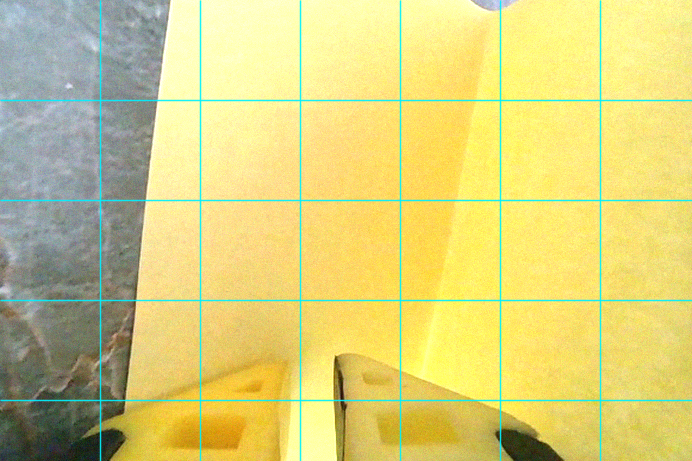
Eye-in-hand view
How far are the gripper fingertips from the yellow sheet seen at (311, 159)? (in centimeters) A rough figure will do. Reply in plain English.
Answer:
4 cm from the fingertips.
